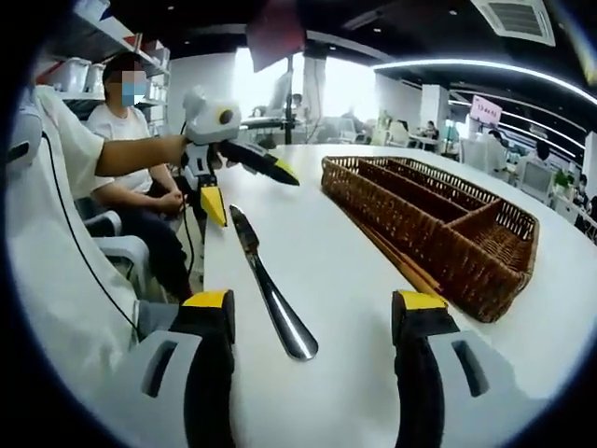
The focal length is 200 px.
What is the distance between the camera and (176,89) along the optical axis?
2797 mm

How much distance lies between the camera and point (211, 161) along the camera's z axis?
260 millimetres

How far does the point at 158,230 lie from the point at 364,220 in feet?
2.145

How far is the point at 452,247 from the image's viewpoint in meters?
0.131

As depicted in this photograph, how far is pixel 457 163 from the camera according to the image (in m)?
0.853

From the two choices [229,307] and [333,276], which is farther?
[333,276]

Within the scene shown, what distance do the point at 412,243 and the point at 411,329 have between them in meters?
0.122

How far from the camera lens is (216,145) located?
0.261 m

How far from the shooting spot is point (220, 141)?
0.842 ft

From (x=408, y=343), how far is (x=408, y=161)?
0.452m

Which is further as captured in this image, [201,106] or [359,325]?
[201,106]

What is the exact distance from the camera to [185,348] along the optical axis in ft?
0.160

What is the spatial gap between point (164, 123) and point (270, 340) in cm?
385.3

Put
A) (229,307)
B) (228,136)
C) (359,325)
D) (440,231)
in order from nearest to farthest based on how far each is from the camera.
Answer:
1. (229,307)
2. (359,325)
3. (440,231)
4. (228,136)

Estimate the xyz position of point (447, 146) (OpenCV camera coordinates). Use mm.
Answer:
(2775, -1255, 3136)

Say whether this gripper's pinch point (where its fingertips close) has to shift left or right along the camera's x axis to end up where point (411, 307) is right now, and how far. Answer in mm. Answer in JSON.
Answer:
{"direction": "right", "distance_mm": 41}

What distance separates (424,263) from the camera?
0.522ft

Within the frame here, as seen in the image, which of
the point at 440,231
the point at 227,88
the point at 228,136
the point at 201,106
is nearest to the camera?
the point at 440,231

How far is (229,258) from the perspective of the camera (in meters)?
0.173

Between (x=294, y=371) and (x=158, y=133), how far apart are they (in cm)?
326.6

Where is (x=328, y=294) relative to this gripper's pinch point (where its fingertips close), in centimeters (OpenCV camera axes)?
(0.4, 1.1, 1.5)

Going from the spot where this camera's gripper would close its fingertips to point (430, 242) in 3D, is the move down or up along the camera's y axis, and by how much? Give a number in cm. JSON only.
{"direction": "up", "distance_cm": 2.5}

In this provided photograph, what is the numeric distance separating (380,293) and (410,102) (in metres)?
6.207

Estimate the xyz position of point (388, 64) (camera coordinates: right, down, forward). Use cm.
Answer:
(197.3, -357.6, 368.2)

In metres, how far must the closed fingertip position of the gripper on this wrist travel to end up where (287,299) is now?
0.032

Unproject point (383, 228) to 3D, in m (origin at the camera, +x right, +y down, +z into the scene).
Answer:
(0.085, 0.022, 0.213)

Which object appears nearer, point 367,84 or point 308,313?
point 308,313
